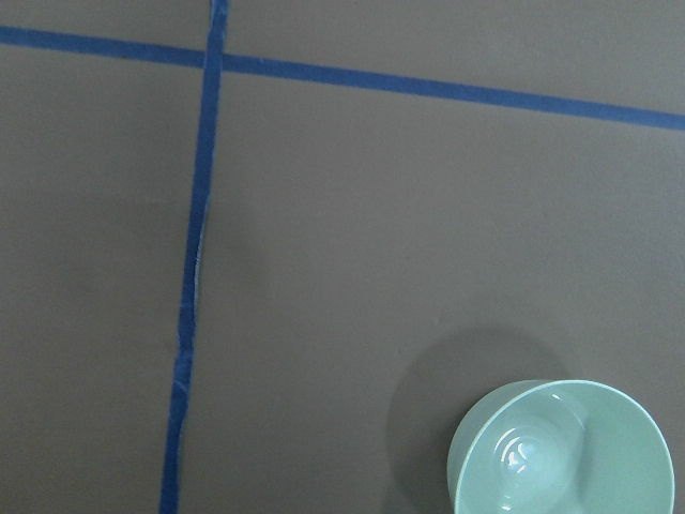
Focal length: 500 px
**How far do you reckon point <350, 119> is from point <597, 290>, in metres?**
0.179

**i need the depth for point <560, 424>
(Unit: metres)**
0.287

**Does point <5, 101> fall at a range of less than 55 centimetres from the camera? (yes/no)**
yes

